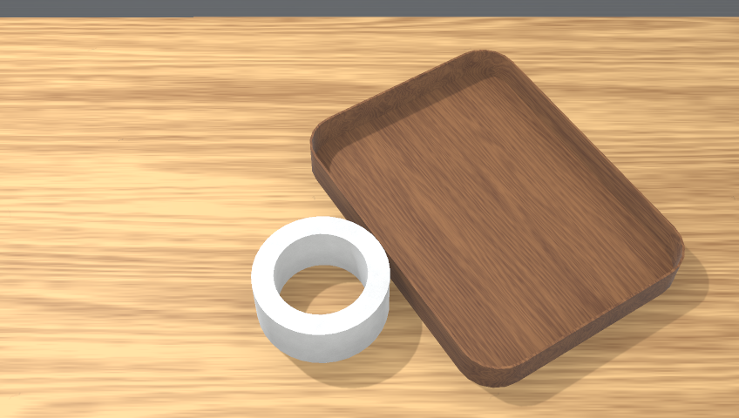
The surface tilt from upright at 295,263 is 0 degrees.
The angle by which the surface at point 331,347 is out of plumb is 0 degrees.
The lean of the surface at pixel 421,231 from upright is 90 degrees.
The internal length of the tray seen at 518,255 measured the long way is 11 inches.
